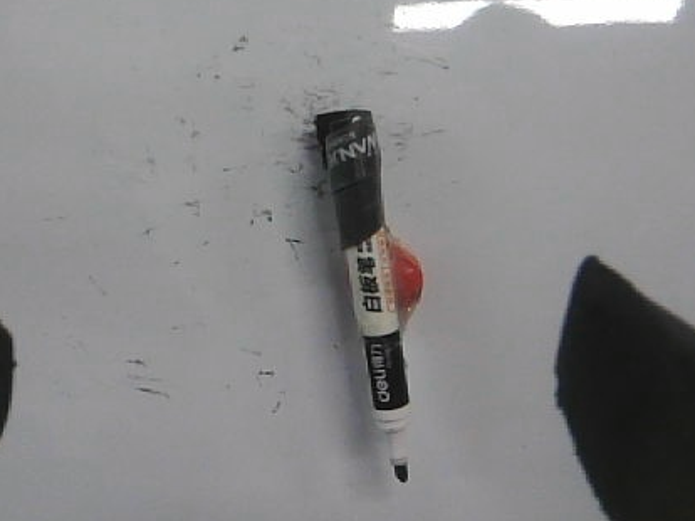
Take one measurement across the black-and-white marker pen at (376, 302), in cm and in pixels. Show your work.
Actual size: about 14.2 cm
Edges: (343, 111), (407, 479)
Size in the image = sqrt((407 - 343)^2 + (479 - 111)^2) = 374 px
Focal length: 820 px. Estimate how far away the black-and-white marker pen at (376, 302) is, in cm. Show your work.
Distance from the camera = focal length * actual size / size in the image = 820 * 14.2 / 374 = 31.1 cm
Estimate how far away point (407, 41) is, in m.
0.32
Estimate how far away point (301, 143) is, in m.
0.32
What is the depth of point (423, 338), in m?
0.32
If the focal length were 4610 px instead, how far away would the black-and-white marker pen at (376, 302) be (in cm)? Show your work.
Distance from the camera = focal length * actual size / size in the image = 4610 * 14.2 / 374 = 175.0 cm
